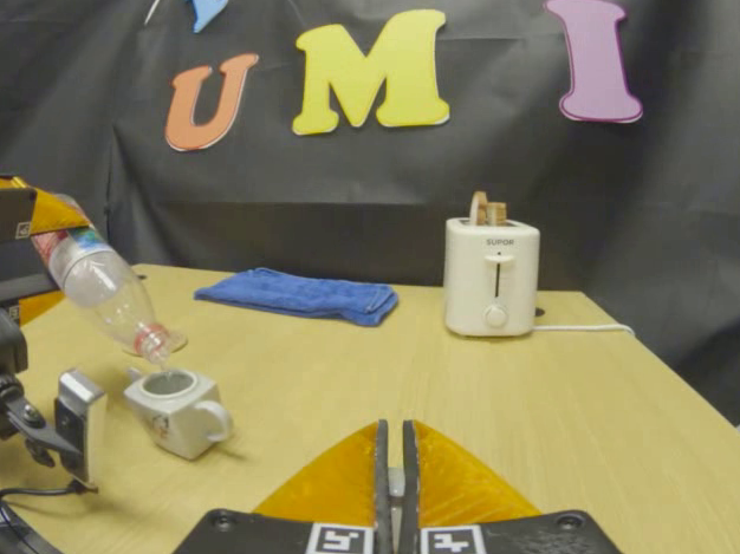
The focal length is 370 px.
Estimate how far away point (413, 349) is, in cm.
45.8
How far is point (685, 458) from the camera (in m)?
0.185
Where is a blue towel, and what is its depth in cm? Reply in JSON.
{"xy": [263, 288], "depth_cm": 64.6}
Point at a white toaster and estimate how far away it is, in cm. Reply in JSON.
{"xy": [488, 251], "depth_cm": 45.9}
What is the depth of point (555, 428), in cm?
26.7
